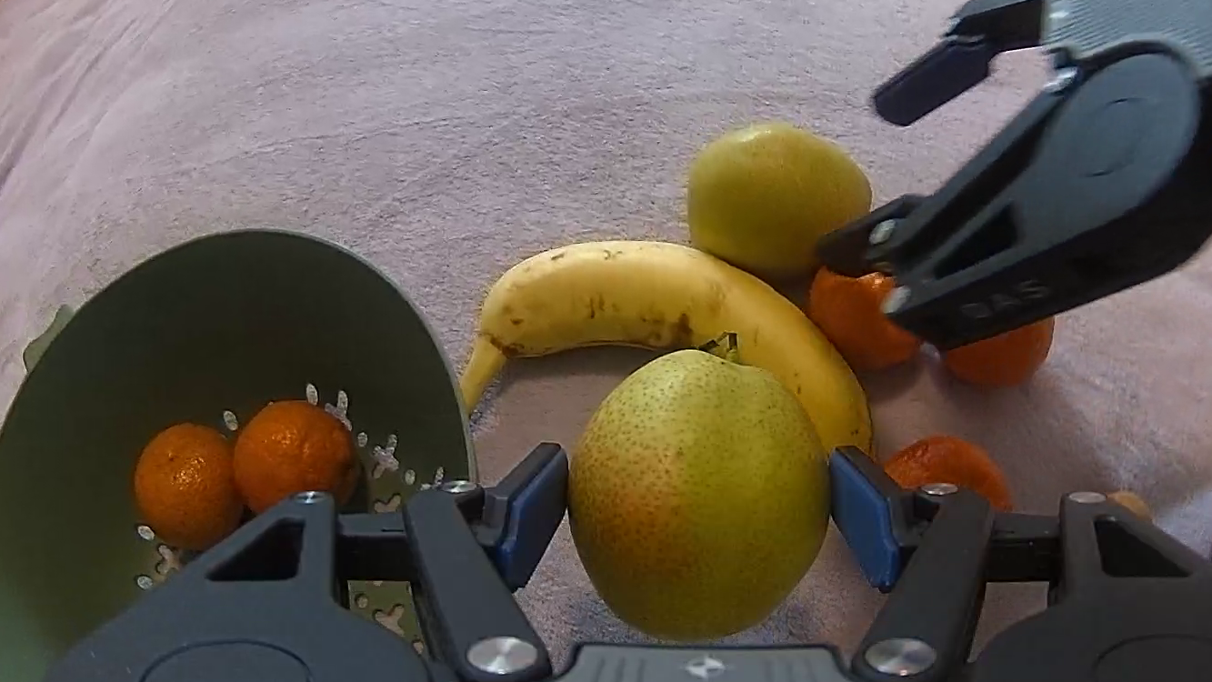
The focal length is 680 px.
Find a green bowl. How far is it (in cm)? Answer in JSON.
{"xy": [217, 327], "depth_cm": 19.7}
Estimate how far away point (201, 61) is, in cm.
37.4
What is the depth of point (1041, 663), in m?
0.06
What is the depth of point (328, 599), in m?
0.06
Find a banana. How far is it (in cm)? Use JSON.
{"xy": [656, 295], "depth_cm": 23.6}
